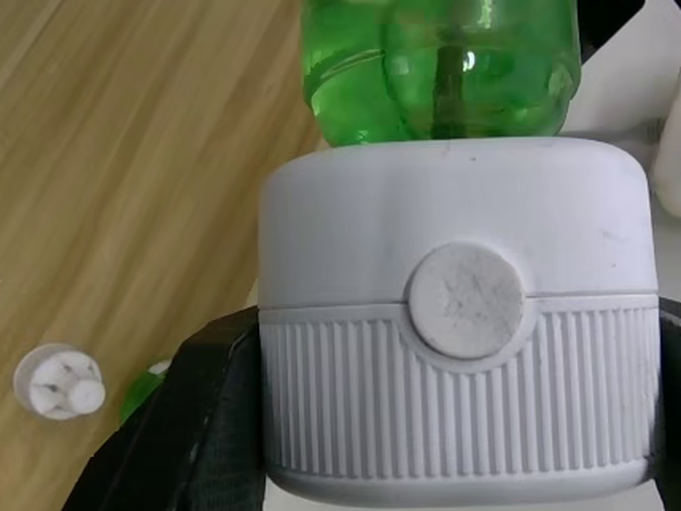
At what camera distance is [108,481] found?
2.49 inches

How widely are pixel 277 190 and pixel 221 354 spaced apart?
23 mm

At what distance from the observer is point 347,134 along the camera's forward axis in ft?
0.33

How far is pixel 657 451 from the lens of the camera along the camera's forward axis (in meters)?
0.07

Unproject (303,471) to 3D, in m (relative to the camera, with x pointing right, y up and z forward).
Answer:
(-0.004, -0.026, 0.076)

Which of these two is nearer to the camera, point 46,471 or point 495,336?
point 495,336

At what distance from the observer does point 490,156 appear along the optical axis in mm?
74

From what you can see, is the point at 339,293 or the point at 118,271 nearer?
the point at 339,293

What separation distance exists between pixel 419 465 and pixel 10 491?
25.0 cm

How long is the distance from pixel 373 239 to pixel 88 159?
22.9 cm

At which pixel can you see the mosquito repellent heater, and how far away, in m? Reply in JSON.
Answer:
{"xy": [455, 333], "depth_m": 0.070}

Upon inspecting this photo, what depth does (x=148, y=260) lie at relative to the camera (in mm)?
293

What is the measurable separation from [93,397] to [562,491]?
9.54 inches

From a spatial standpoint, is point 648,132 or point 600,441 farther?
point 648,132

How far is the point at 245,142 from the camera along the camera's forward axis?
0.32 metres

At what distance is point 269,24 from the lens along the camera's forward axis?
1.067ft

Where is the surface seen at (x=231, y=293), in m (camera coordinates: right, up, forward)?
(-0.055, -0.020, 0.324)

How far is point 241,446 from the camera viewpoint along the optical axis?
7.6 centimetres
